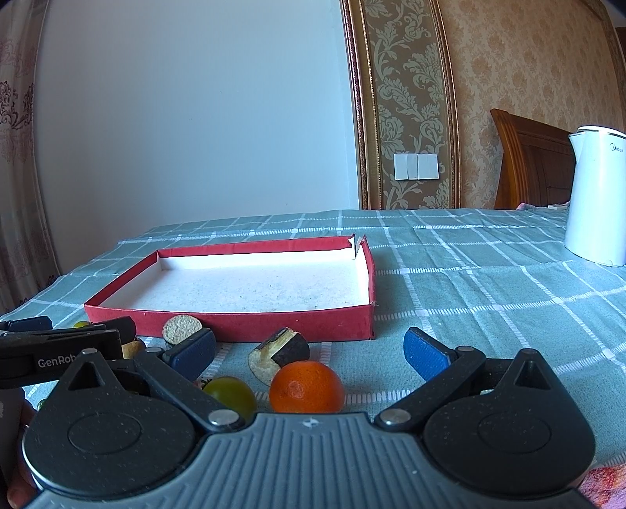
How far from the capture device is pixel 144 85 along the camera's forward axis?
30.22 inches

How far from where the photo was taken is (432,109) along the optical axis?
86.5 cm

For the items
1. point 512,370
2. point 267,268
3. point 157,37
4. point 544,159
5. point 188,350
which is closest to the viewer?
point 512,370

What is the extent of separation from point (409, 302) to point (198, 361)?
23.7 centimetres

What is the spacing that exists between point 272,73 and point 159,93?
0.398 meters

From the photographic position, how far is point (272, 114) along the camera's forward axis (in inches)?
34.09

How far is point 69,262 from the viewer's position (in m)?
0.899

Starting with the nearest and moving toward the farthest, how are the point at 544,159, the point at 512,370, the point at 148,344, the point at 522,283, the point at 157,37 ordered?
1. the point at 512,370
2. the point at 148,344
3. the point at 522,283
4. the point at 157,37
5. the point at 544,159

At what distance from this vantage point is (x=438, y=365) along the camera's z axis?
97 mm

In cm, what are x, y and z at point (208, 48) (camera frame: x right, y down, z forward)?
(-34.1, -72.0, 76.0)

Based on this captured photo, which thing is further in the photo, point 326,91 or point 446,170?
point 446,170

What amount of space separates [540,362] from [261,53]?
41.09 inches

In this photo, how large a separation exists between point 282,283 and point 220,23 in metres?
0.964

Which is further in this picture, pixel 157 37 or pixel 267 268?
pixel 157 37

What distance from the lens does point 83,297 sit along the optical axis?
0.360 metres

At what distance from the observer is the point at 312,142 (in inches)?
35.84

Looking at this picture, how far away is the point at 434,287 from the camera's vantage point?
1.042ft

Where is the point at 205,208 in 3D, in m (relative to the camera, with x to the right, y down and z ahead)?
(-0.351, -0.179, 0.940)

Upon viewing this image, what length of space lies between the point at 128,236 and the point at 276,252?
80.4 cm

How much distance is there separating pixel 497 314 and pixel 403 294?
0.108m

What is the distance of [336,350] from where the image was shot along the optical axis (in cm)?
23.3

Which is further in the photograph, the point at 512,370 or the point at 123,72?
the point at 123,72

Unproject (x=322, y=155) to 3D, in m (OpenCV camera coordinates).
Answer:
(0.044, -0.350, 0.929)
